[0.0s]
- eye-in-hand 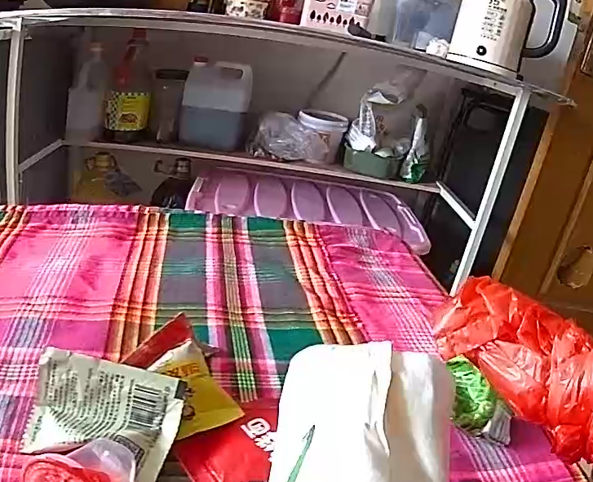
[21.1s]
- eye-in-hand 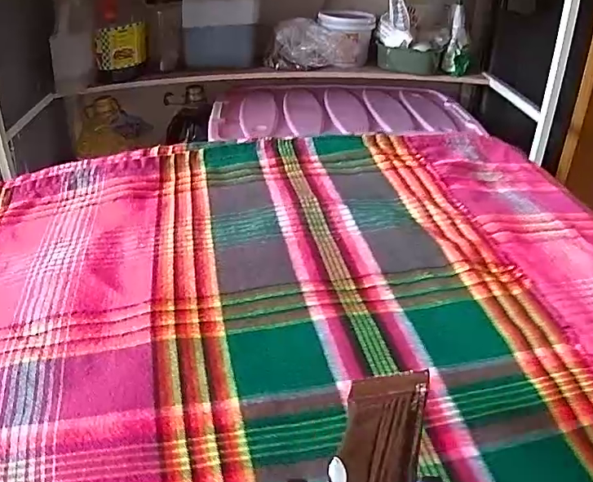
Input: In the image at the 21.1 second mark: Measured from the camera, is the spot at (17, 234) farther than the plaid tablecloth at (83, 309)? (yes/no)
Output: yes
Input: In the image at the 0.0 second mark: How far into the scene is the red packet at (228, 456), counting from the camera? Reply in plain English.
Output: 221 millimeters, roughly.
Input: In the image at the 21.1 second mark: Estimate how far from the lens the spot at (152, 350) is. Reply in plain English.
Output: 194 millimeters from the camera.
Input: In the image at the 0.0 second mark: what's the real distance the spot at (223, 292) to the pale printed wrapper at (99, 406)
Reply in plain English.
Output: Approximately 159 millimeters.
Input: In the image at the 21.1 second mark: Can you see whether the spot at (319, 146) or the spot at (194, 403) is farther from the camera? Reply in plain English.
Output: My answer is the spot at (319, 146).
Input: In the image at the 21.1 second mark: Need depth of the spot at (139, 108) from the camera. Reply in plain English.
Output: The depth is 1137 millimeters.
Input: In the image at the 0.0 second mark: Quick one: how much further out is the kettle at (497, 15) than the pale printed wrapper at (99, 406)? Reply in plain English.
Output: The kettle at (497, 15) sits 624 millimeters further back.
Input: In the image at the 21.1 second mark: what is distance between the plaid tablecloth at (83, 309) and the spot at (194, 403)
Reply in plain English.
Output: Straight line: 81 millimeters.
